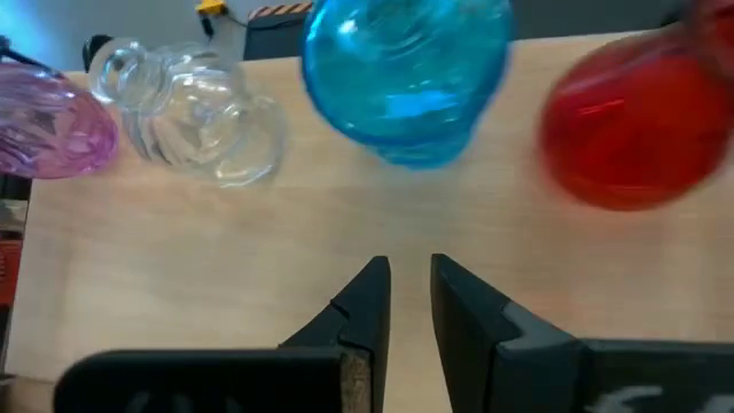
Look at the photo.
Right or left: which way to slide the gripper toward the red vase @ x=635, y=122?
right

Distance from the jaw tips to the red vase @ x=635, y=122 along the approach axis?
~0.027 m

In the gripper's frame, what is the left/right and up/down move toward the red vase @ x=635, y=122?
right 0.075 m, up 0.039 m

